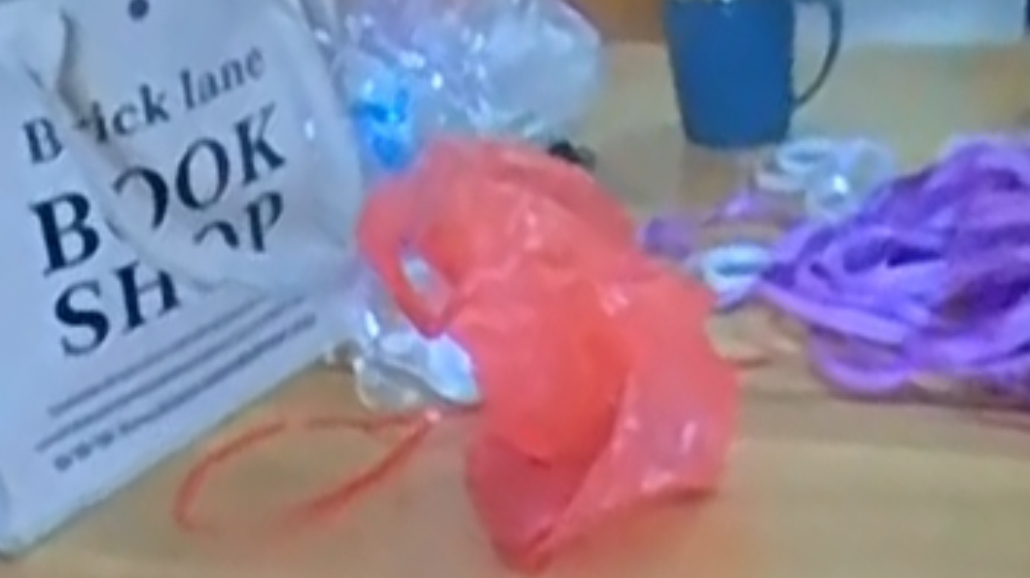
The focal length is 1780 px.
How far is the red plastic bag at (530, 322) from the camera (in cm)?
71.4
